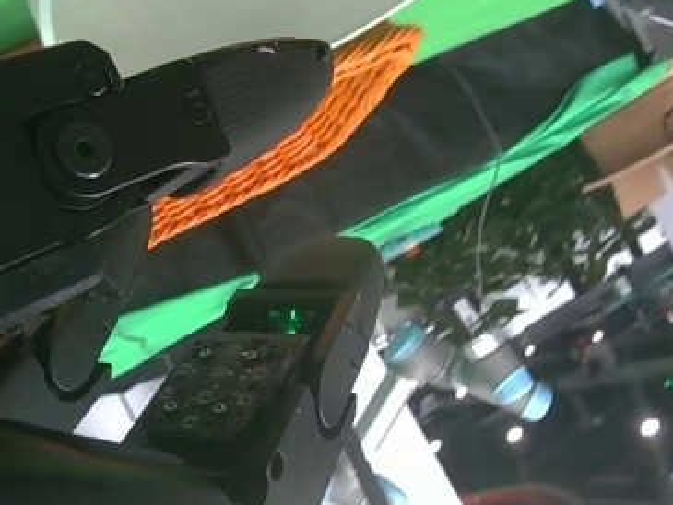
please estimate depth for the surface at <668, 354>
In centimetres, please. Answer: ~528cm
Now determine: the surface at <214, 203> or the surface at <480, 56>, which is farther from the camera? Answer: the surface at <480, 56>
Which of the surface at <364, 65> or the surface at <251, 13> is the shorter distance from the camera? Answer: the surface at <251, 13>
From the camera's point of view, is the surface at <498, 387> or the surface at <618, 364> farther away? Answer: the surface at <618, 364>
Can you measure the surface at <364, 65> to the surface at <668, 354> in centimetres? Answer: ~547cm
